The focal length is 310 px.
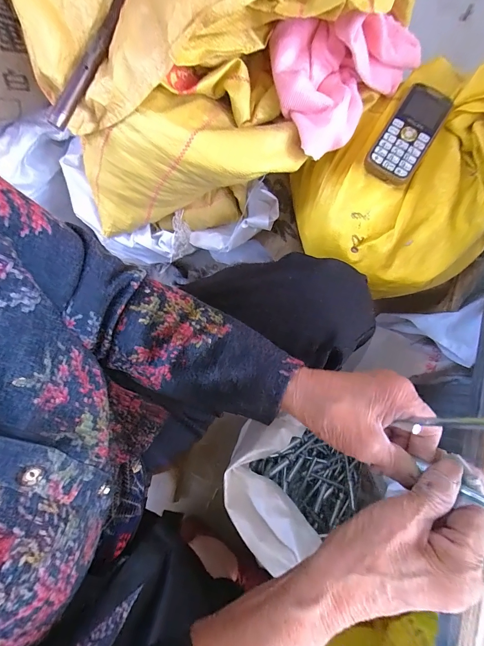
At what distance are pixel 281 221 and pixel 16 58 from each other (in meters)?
0.383

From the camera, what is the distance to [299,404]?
9.44 inches

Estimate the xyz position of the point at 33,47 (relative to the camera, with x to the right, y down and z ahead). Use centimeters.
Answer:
(-21.0, -27.9, 33.1)

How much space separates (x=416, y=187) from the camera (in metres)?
0.400

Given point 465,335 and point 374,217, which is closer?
point 374,217

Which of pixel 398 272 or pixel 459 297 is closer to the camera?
pixel 398 272

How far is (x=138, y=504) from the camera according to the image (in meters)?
0.324

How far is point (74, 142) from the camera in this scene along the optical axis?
1.636ft

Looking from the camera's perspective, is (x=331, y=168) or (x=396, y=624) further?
(x=396, y=624)

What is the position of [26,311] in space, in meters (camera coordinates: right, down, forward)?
(-0.131, -0.007, 0.196)

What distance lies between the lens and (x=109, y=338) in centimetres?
29.1

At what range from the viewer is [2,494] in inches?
7.10

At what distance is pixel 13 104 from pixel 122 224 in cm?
20.4

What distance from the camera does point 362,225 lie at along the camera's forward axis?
0.398 meters

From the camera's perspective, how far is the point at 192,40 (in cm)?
30.0

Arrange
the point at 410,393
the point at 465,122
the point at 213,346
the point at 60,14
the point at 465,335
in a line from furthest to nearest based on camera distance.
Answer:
the point at 465,335 → the point at 465,122 → the point at 60,14 → the point at 213,346 → the point at 410,393

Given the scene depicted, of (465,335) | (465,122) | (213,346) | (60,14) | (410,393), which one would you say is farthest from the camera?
(465,335)

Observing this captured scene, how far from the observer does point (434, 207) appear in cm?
40.1

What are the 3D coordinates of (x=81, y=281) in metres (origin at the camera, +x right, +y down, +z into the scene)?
(-0.130, -0.033, 0.261)

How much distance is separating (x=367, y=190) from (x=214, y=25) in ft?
0.770

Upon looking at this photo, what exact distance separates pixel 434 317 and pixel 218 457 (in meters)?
0.490

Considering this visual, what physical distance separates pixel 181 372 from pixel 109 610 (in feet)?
0.809

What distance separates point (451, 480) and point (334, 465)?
40.1 cm
